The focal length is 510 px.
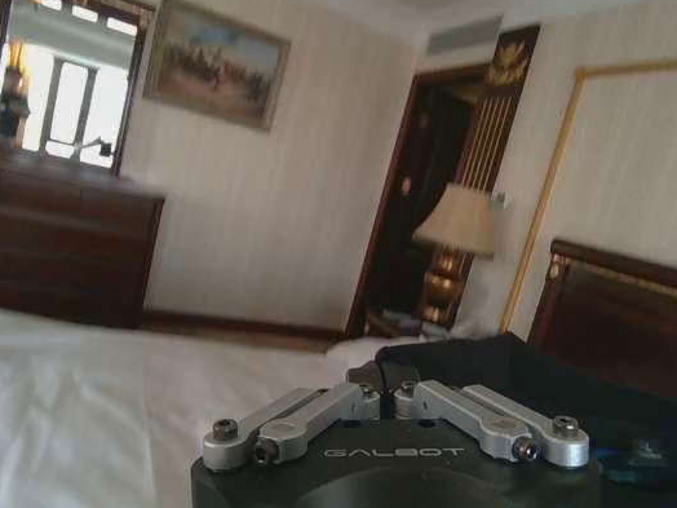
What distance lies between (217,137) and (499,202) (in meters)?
1.780

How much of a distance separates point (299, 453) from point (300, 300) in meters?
3.642

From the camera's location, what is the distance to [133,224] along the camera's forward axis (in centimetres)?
273.2

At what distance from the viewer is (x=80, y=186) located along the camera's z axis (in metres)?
2.593

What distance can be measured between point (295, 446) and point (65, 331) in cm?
138.5

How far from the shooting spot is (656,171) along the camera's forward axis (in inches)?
77.26

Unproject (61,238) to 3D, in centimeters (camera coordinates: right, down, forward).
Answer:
(-140.4, -7.8, 260.5)

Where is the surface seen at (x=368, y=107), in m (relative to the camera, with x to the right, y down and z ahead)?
(0.216, -1.039, 3.638)

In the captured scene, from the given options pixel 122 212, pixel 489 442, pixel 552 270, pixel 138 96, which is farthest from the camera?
pixel 138 96

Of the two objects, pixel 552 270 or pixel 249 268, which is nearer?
pixel 552 270

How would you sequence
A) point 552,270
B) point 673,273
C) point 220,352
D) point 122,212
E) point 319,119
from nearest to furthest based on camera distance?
point 220,352 → point 673,273 → point 552,270 → point 122,212 → point 319,119

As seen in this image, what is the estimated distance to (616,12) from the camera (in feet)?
7.398

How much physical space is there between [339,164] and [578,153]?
1.731 meters

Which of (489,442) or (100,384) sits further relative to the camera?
(100,384)

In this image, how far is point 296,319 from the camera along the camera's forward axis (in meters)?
3.768

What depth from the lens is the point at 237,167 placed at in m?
3.354

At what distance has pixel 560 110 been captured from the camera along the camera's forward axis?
2.445 metres

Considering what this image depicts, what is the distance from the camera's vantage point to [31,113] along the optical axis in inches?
110.24

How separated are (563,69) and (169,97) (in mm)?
2205

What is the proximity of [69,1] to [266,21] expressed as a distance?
1103 mm

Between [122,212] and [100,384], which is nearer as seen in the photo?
[100,384]

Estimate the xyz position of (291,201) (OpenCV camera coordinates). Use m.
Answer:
(-0.326, -0.366, 3.556)

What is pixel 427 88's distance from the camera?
3550mm
